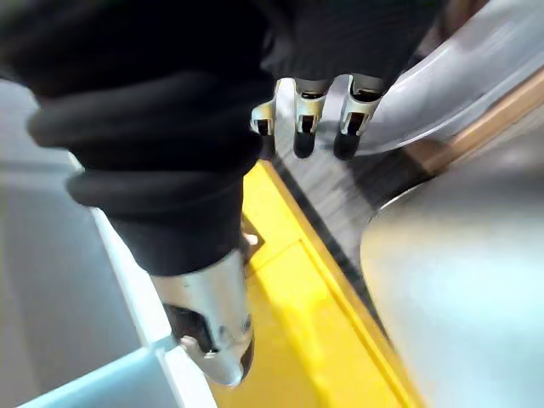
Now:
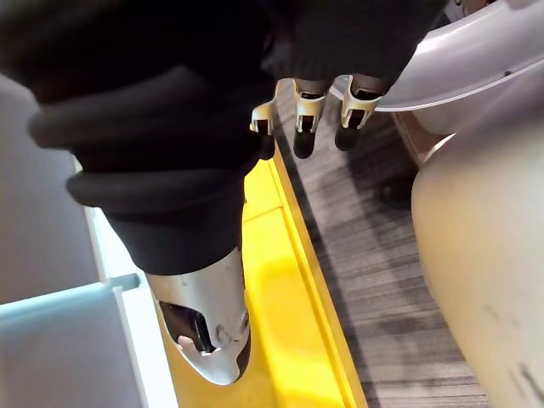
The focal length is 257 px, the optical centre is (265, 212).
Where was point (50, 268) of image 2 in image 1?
[95, 342]
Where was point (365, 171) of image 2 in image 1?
[374, 185]
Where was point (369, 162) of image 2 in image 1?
[375, 176]
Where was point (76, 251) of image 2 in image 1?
[116, 320]
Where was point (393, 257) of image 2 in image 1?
hidden
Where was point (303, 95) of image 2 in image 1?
on the gripper
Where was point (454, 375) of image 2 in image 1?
hidden
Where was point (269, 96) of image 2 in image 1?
on the gripper
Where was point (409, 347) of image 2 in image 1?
hidden
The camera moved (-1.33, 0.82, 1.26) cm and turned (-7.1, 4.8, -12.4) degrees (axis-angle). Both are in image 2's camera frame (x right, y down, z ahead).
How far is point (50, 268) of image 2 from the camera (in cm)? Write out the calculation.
Same point in image 1: (95, 342)
Lens distortion: small
Corrected for the turn = (95, 342) rotated by (7.1, -4.8, 12.4) degrees = (49, 270)
Disparity in y = 270 - 268 = 2 px, too small to triangulate
Depth by eye ≈ 81.1 cm
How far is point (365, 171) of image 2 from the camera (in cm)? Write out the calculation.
Same point in image 1: (374, 185)
Lens distortion: small
Corrected for the turn = (374, 185) rotated by (7.1, -4.8, 12.4) degrees = (358, 175)
Disparity in x = 358 - 365 = -7 px, too small to triangulate
Depth by eye ≈ 59.4 cm
